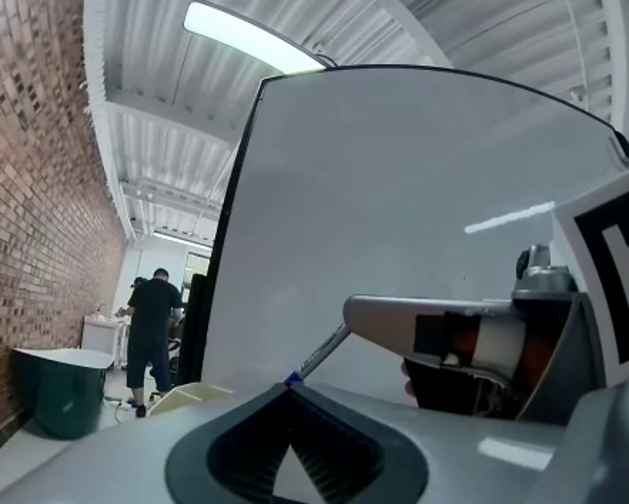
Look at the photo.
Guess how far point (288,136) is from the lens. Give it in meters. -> around 0.412 m
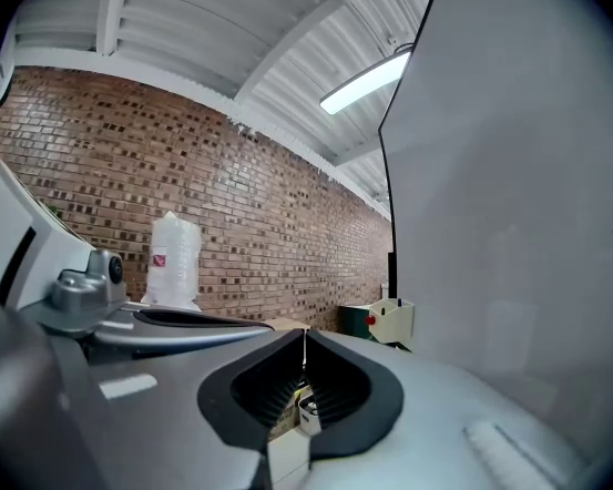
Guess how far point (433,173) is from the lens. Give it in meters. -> around 0.351 m
